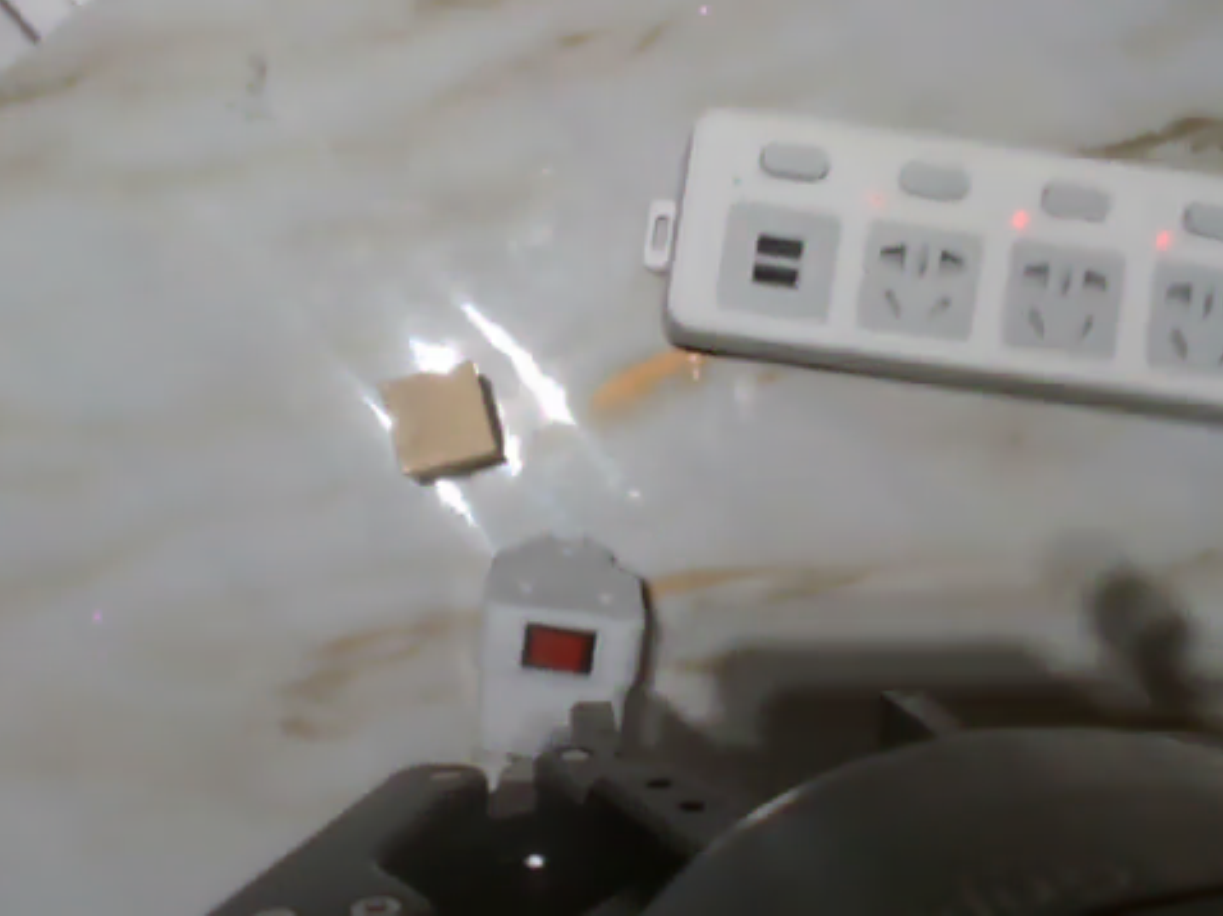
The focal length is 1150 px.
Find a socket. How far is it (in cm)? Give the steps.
Location: (922, 264)
Endpoints: (867, 273), (975, 289)
Apparent span = sqrt((975 - 867)^2 + (289 - 273)^2) = 109 px
True span: about 3.2 cm
Distance = focal length * true span / apparent span = 1150 * 3.2 / 109 = 33.8 cm
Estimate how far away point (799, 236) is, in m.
0.347
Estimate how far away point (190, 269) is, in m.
0.386
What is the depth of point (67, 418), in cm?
38.5
